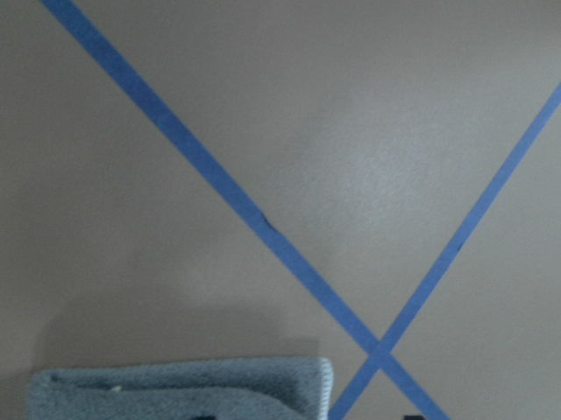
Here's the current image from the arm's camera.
i need the depth for the spot at pixel x=98, y=206
[inches]
=> Looks like 6.9 inches.
distance from camera to the spot at pixel x=475, y=65? [inches]
=> Close to 10.7 inches.
Which sits in front relative to the camera, the spot at pixel x=247, y=185 or the spot at pixel x=531, y=326?
=> It's the spot at pixel x=247, y=185.
Work out how far the spot at pixel x=247, y=185 is from the spot at pixel x=531, y=326. [inches]
=> That's roughly 9.0 inches.
Nearer to camera: the spot at pixel x=296, y=391, or the spot at pixel x=430, y=185?
=> Closer: the spot at pixel x=296, y=391
distance camera the spot at pixel x=471, y=235
[inches]
=> Maybe 10.3 inches.
dist the spot at pixel x=98, y=206 to the spot at pixel x=475, y=65? [inches]
=> Approximately 9.8 inches.
